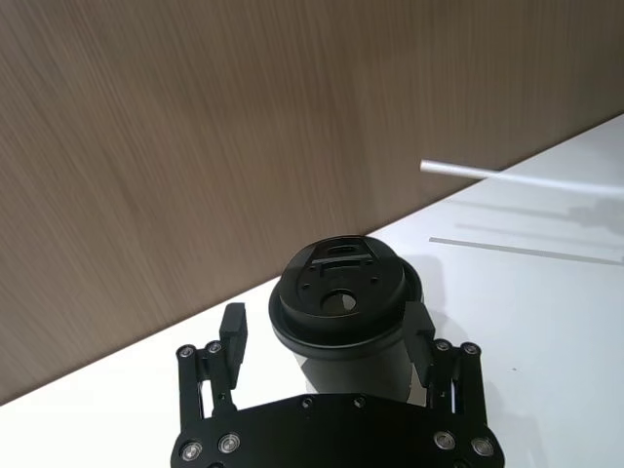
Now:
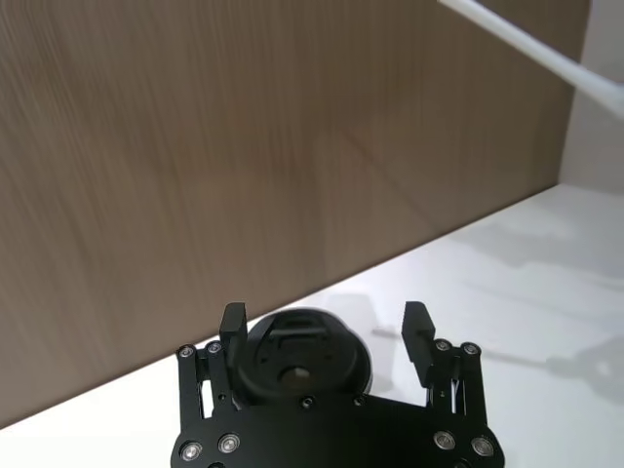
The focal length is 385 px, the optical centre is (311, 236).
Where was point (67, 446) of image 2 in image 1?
[135, 382]
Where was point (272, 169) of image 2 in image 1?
[309, 103]
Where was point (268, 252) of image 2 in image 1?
[313, 194]
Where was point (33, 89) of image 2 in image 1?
[60, 34]
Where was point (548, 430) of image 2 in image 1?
out of view
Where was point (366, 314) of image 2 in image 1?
[420, 253]
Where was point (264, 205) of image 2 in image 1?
[304, 143]
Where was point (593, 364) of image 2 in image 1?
out of view
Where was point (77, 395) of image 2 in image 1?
[141, 339]
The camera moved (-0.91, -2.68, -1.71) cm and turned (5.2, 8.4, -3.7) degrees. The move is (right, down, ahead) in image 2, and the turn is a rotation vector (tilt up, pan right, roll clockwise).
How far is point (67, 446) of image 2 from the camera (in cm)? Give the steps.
In image 1: (135, 382)
Lens distortion: small
Without the rotation = (135, 382) rotated by (-5.2, -8.4, 3.7) degrees = (40, 423)
Parallax in x = 40 - 67 = -27 px
Pixels from centre = 40 - 311 = -271 px
Depth = (focal length * move right - pixels from centre * move ahead) / parallax = (385 * (-0.91) - (-271) * (-1.71)) / (-27) = (-350.35 - 463.41) / (-27) = -813.76 / (-27) = 30.1 cm
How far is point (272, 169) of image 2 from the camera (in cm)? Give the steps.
In image 1: (309, 103)
Lens distortion: small
Without the rotation = (309, 103) rotated by (-5.2, -8.4, 3.7) degrees = (260, 138)
Parallax in y = 138 - 169 = -31 px
Pixels from centre = 138 - 236 = -98 px
Depth = (focal length * move down - pixels from centre * move ahead) / parallax = (385 * (-2.68) - (-98) * (-1.71)) / (-31) = (-1031.8 - 167.58) / (-31) = -1199.38 / (-31) = 38.7 cm
